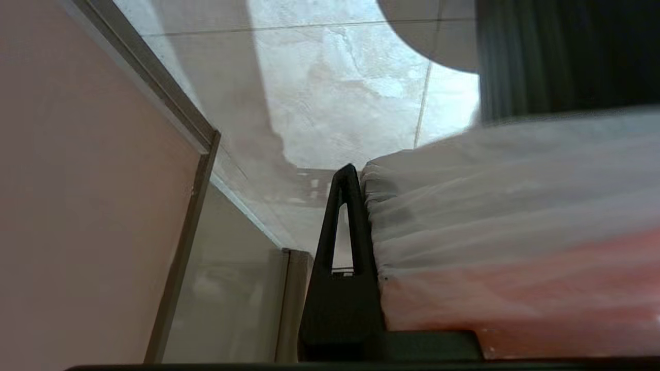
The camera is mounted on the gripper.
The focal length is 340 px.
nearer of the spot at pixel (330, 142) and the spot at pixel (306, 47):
the spot at pixel (306, 47)
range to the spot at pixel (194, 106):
45 cm
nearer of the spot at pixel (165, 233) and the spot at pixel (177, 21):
the spot at pixel (177, 21)
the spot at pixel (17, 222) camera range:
23 cm
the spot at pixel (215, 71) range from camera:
39 cm
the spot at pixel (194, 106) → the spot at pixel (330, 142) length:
20 cm
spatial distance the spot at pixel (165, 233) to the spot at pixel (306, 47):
28 cm
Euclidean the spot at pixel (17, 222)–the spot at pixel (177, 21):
22 cm
